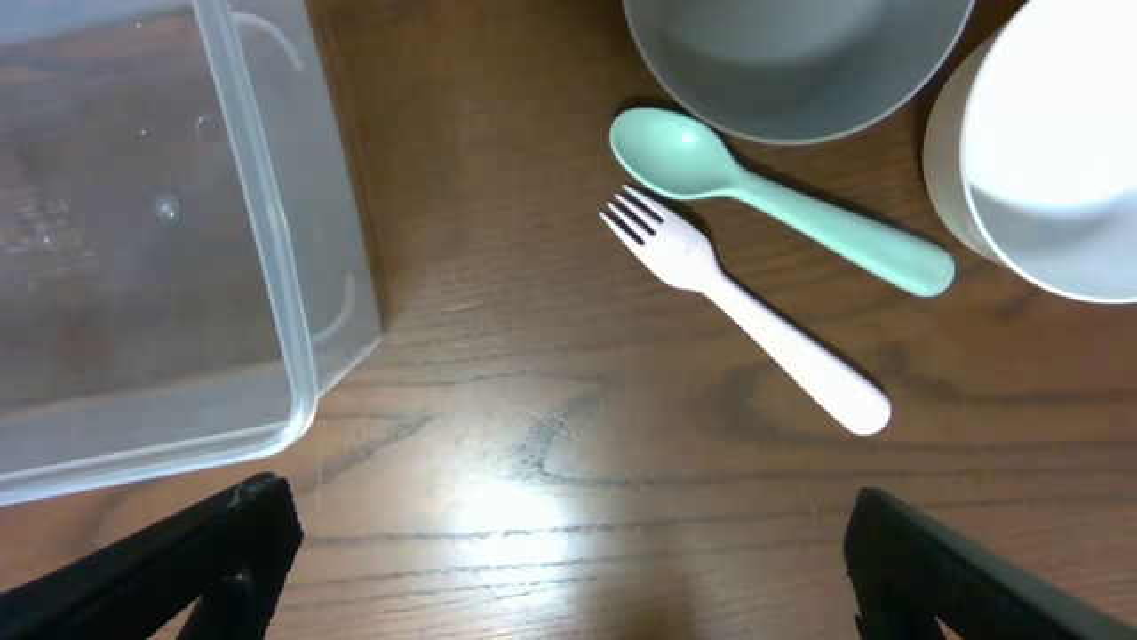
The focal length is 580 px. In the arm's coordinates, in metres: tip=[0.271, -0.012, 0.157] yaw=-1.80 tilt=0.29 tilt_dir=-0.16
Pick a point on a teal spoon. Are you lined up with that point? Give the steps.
Teal spoon: pixel (668, 150)
Spot straight below the gripper: (573, 343)
Gap right in the image: about 0.039 m
Gap up in the image: about 0.084 m
Image right, in the arm's axes = (cos(yaw), sin(yaw)) = (cos(-1.80), sin(-1.80)) = (-0.227, -0.974)
Image up, in the arm's axes = (-sin(yaw), cos(yaw)) = (0.974, -0.227)
Move = gap right * image right + gap up * image up = 0.039 * (-0.227, -0.974) + 0.084 * (0.974, -0.227) = (0.073, -0.057) m
New position = tip + move = (0.271, -0.012) + (0.073, -0.057) = (0.344, -0.069) m
Length of the move = sqrt(0.073^2 + (-0.057)^2) = 0.093 m
Lined up (within 0.02 m)? 0.093 >= 0.02, so no
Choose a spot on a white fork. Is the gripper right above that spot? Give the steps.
White fork: pixel (668, 246)
Spot straight below the gripper: (573, 343)
Gap right in the image: about 0.041 m
Gap up in the image: about 0.044 m
Image right, in the arm's axes = (cos(yaw), sin(yaw)) = (cos(-1.80), sin(-1.80)) = (-0.227, -0.974)
Image up, in the arm's axes = (-sin(yaw), cos(yaw)) = (0.974, -0.227)
Move = gap right * image right + gap up * image up = 0.041 * (-0.227, -0.974) + 0.044 * (0.974, -0.227) = (0.034, -0.050) m
New position = tip + move = (0.271, -0.012) + (0.034, -0.050) = (0.305, -0.062) m
Length of the move = sqrt(0.034^2 + (-0.050)^2) = 0.060 m
Lined up (within 0.02 m)? 0.060 >= 0.02, so no
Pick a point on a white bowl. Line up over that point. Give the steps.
White bowl: pixel (1033, 125)
Spot straight below the gripper: (573, 343)
Gap right in the image: about 0.191 m
Gap up in the image: about 0.096 m
Image right, in the arm's axes = (cos(yaw), sin(yaw)) = (cos(-1.80), sin(-1.80)) = (-0.227, -0.974)
Image up, in the arm's axes = (-sin(yaw), cos(yaw)) = (0.974, -0.227)
Move = gap right * image right + gap up * image up = 0.191 * (-0.227, -0.974) + 0.096 * (0.974, -0.227) = (0.050, -0.208) m
New position = tip + move = (0.271, -0.012) + (0.050, -0.208) = (0.321, -0.220) m
Length of the move = sqrt(0.050^2 + (-0.208)^2) = 0.214 m
Lined up before moving (within 0.02 m)? 0.214 >= 0.02, so no
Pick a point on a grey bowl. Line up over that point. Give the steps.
Grey bowl: pixel (791, 70)
Spot straight below the gripper: (573, 343)
Gap right in the image: about 0.090 m
Gap up in the image: about 0.117 m
Image right, in the arm's axes = (cos(yaw), sin(yaw)) = (cos(-1.80), sin(-1.80)) = (-0.227, -0.974)
Image up, in the arm's axes = (-sin(yaw), cos(yaw)) = (0.974, -0.227)
Move = gap right * image right + gap up * image up = 0.090 * (-0.227, -0.974) + 0.117 * (0.974, -0.227) = (0.094, -0.114) m
New position = tip + move = (0.271, -0.012) + (0.094, -0.114) = (0.365, -0.126) m
Length of the move = sqrt(0.094^2 + (-0.114)^2) = 0.148 m
Lined up before moving (within 0.02 m)? 0.148 >= 0.02, so no
